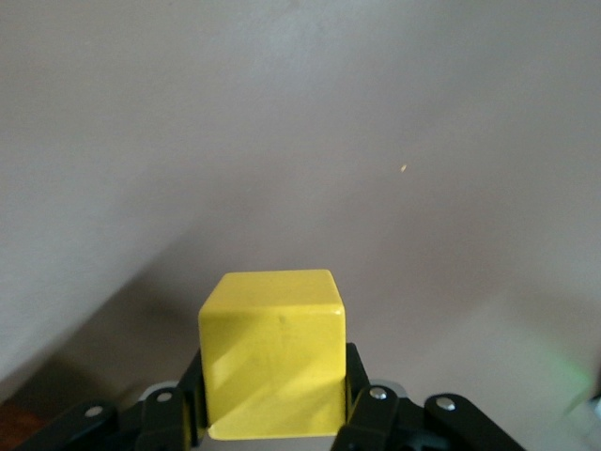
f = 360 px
Measured from the camera, is the spot at pixel 416,60 farther than the block located at 273,361? Write 1 for yes and 0 for no. -> 1
Is the distance from the camera to the spot at pixel 470,373 greater than the distance to the spot at pixel 373,39? Write 1 for yes and 0 for no. -> 1
What's the z-distance of the spot at pixel 580,367 from the camera (centimeters)? Leave out the unit. -> 54
Is the separation between the spot at pixel 266,194 and the camera under 20 cm? Write 1 for yes and 0 for no. -> 0
What is the direct line distance between the spot at pixel 373,39 and the block located at 273,361 (centimeters)? Leave out the unit. -> 33
I need to know: is the spot at pixel 217,147 over 65 cm from the camera? Write 1 for yes and 0 for no. -> 0
Camera distance of the spot at pixel 68,297 (centimeters)? Leave out the unit. -> 38
